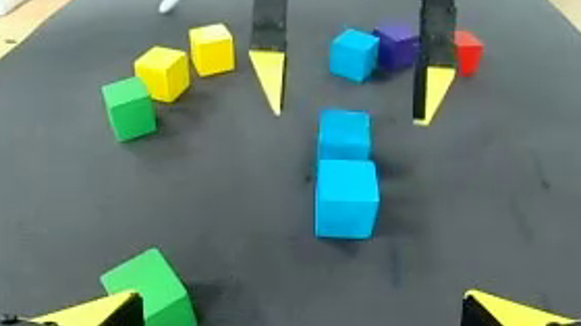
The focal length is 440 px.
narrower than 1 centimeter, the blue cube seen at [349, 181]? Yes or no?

No.

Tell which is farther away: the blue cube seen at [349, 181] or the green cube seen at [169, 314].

The blue cube, it's more distant.

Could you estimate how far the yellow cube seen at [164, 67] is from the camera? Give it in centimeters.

Roughly 30.3 centimeters from the viewpoint.

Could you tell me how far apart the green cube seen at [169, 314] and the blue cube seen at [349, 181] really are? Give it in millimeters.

They're about 110 millimeters apart.

